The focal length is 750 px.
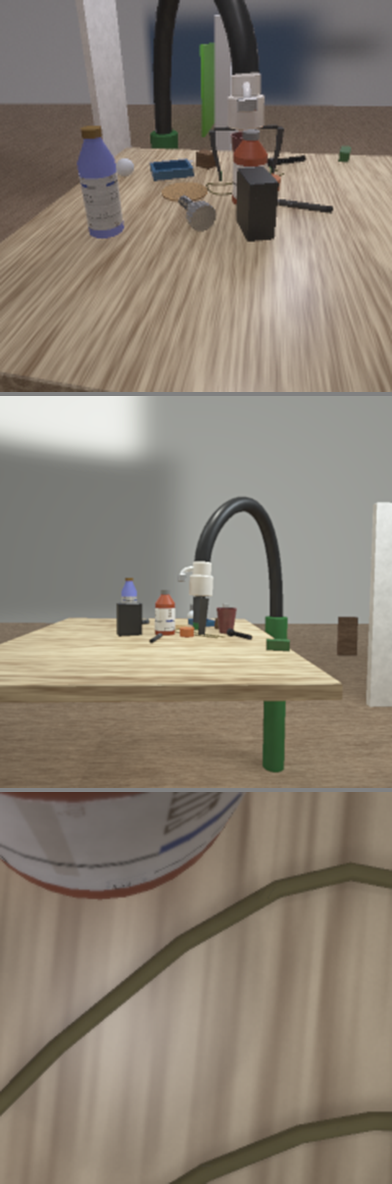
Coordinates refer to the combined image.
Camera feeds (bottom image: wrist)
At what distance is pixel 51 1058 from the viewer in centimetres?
15.5

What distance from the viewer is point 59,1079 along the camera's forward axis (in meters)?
0.16

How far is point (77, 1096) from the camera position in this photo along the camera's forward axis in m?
0.16

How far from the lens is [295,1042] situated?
0.16 metres

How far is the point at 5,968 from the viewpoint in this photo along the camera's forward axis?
15.8cm

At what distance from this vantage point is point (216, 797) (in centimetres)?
9.9

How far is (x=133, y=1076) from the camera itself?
160mm

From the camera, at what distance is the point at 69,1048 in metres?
0.16

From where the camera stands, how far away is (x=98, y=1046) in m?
0.16
